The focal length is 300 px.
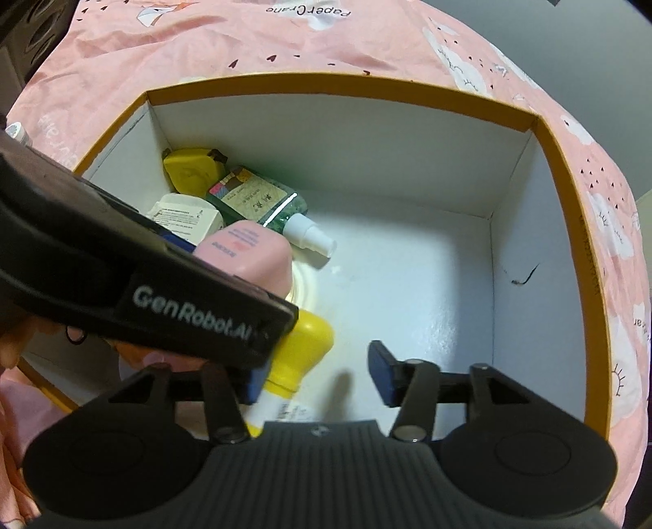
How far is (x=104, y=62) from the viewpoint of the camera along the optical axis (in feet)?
0.809

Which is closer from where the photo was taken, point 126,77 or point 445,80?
point 126,77

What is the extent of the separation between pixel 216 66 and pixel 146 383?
0.366 m

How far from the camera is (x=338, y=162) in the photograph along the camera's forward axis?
227 millimetres

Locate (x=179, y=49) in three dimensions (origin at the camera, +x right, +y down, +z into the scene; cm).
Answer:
(-17.9, -28.6, 27.7)

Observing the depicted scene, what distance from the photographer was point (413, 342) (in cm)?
20.0

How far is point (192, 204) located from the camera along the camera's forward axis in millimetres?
235

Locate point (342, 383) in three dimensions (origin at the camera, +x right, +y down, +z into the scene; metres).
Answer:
(0.014, 0.071, 0.190)

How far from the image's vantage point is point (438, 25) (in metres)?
0.596

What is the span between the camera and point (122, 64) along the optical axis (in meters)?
0.258

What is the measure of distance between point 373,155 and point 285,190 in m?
0.072

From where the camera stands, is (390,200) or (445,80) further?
(445,80)

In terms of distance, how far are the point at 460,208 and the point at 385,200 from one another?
0.065 meters

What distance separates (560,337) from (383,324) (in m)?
0.120

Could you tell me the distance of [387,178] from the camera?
0.231m

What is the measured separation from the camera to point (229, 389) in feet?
0.251

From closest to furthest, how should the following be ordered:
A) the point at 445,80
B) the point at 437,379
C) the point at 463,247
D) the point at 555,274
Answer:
the point at 437,379, the point at 555,274, the point at 463,247, the point at 445,80
